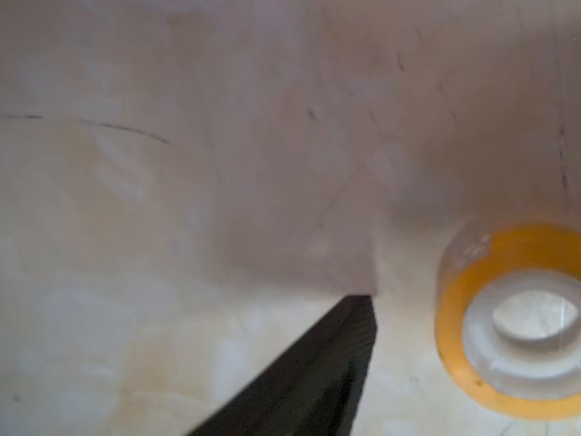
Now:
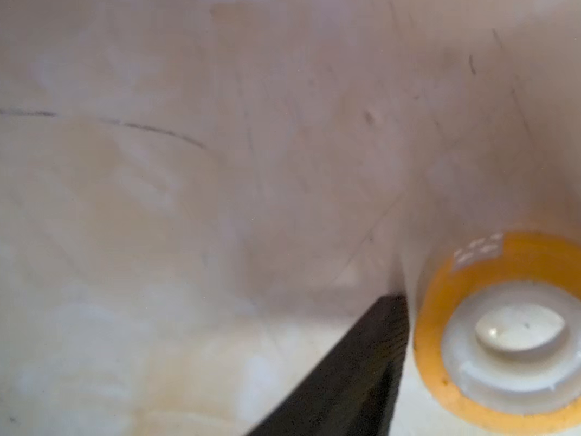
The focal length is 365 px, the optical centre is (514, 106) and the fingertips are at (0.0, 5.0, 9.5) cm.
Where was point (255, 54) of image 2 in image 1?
[208, 58]
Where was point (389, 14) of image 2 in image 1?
[323, 19]
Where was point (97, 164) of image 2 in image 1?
[79, 161]
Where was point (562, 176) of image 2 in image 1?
[492, 164]
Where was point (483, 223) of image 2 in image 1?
[422, 210]
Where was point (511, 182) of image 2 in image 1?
[445, 170]
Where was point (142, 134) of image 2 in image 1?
[115, 133]
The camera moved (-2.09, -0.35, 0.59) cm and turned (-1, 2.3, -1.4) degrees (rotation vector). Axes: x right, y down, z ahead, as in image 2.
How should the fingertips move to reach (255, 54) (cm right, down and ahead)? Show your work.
Same point in image 1: (208, 58)
Lens distortion: small
Without the rotation = (208, 58) rotated by (1, -2.3, 1.4) degrees = (183, 42)
Shift in x = 183 - 255 = -72 px
Pixels from centre = 183 - 514 = -331 px
Depth = (focal length * move right - pixels from centre * move ahead) / shift = (365 * (-2.09) - (-331) * 0.59) / (-72) = (-762.85 - (-195.29)) / (-72) = -567.56 / (-72) = 7.9 cm
Right of the camera = (x - centre x) * depth / focal length = (255 - 514) * 7.9 / 365 = -5.6 cm
Down from the camera = (y - centre y) * depth / focal length = (54 - 106) * 7.9 / 365 = -1.1 cm
Offset = (right, down, depth) - fingertips = (-5.6, -1.1, 7.9) - (0.0, 5.0, 9.5) = (-5.6, -6.1, -1.6) cm
Is that point where the fingertips would close? no
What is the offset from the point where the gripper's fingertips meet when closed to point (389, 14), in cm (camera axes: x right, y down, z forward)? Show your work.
Same point in image 1: (323, 19)
Lens distortion: small
Without the rotation = (323, 19) rotated by (1, -2.3, 1.4) degrees = (305, 5)
Shift in x = 305 - 389 = -84 px
Pixels from centre = 305 - 514 = -209 px
Depth = (focal length * move right - pixels from centre * move ahead) / shift = (365 * (-2.09) - (-209) * 0.59) / (-84) = (-762.85 - (-123.31)) / (-84) = -639.54 / (-84) = 7.6 cm
Right of the camera = (x - centre x) * depth / focal length = (389 - 514) * 7.6 / 365 = -2.6 cm
Down from the camera = (y - centre y) * depth / focal length = (14 - 106) * 7.6 / 365 = -1.9 cm
Offset = (right, down, depth) - fingertips = (-2.6, -1.9, 7.6) - (0.0, 5.0, 9.5) = (-2.6, -6.9, -1.9) cm
Is that point where the fingertips would close? no
